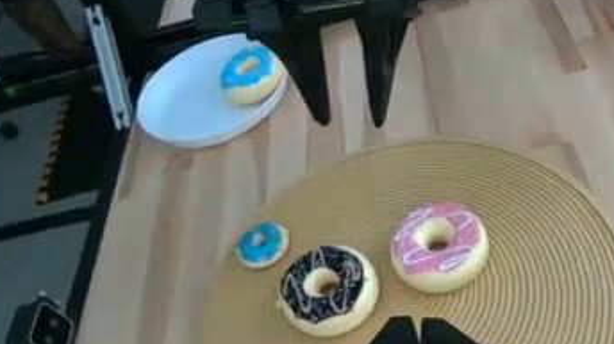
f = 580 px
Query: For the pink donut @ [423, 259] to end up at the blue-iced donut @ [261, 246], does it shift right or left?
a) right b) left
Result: b
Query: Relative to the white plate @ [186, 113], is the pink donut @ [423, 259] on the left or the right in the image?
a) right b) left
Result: a
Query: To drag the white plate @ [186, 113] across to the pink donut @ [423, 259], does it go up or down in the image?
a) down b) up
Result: a
